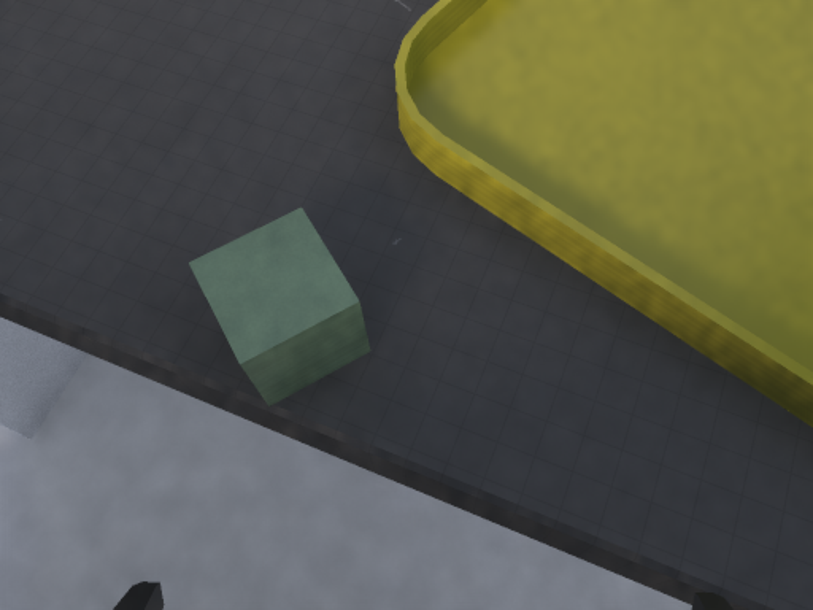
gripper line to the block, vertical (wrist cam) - Up: 30 mm.
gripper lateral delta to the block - Left: 37 mm.
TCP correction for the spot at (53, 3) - Left: 149 mm; up: 103 mm.
